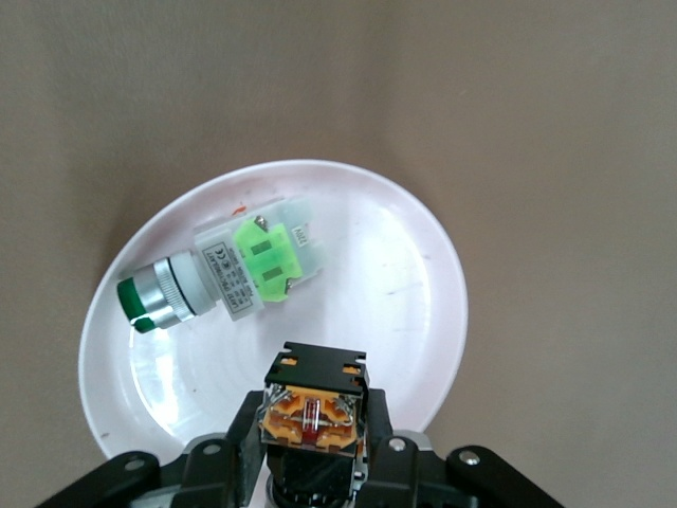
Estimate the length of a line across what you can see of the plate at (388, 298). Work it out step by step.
Actual span ≈ 17.7 cm
Edges: (84, 329), (464, 281)
Span in the image = sqrt((464 - 84)^2 + (329 - 281)^2) = 383 px
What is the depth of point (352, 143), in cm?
19.3
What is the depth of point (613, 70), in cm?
23.6
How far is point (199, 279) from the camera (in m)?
0.161
